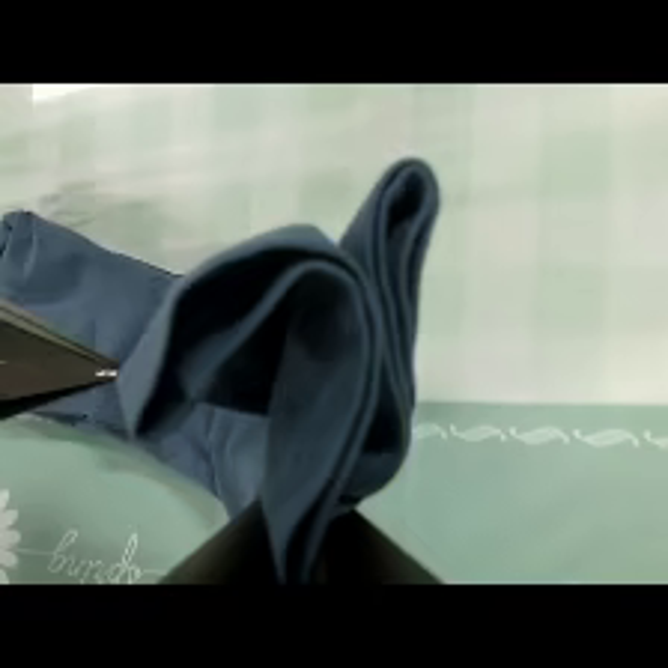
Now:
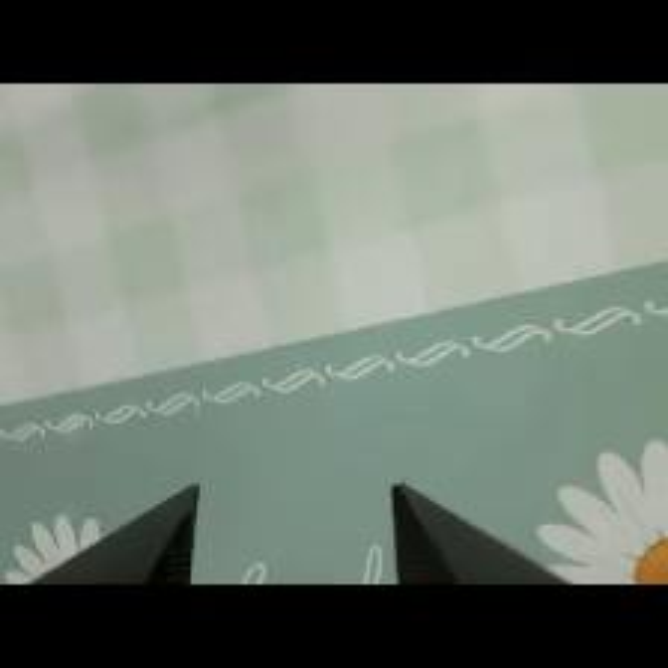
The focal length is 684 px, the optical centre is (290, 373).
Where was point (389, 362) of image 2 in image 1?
[642, 435]
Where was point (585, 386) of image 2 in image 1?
out of view
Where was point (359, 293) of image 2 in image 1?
[627, 369]
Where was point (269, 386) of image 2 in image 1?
[517, 429]
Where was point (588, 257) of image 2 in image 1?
out of view
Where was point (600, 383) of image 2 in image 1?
out of view
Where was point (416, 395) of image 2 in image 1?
[662, 470]
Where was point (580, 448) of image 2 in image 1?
out of view
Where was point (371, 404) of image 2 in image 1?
[614, 467]
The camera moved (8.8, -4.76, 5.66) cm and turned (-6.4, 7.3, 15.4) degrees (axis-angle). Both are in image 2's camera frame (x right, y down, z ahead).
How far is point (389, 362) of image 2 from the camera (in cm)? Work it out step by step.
Match in image 1: (642, 435)
Lens distortion: small
With the camera's turn undone = (642, 435) rotated by (6.4, -7.3, -15.4) degrees = (533, 278)
Shift in x = 533 - 389 = 144 px
Pixels from centre = 533 - 290 = 243 px
Depth = (focal length * move right - pixels from centre * move ahead) / shift = (684 * 8.8 - 243 * 5.66) / 144 = (6019.2 - 1375.38) / 144 = 4643.82 / 144 = 32.2 cm
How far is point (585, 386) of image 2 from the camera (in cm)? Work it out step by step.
Match in image 1: out of view, so can't triangulate
Depth: about 29.4 cm
